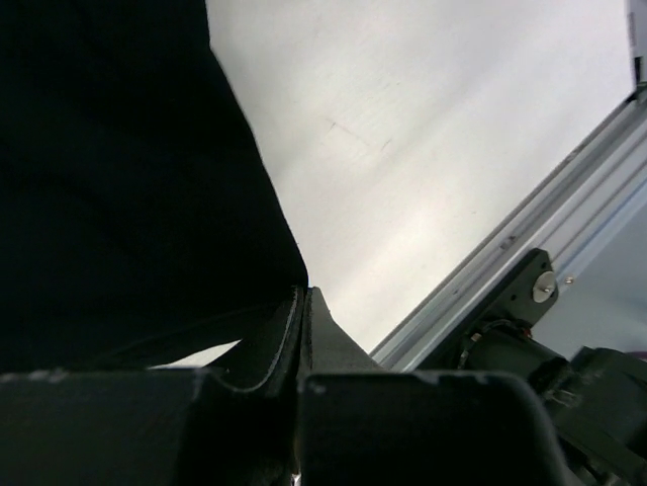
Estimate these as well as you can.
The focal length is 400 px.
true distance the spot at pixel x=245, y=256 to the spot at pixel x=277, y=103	8 cm
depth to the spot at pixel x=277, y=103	20 cm
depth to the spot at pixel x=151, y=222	19 cm
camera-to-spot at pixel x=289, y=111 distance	20 cm
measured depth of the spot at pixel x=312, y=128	21 cm
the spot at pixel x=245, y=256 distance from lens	20 cm
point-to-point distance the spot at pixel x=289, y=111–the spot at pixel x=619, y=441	24 cm
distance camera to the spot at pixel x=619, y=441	20 cm
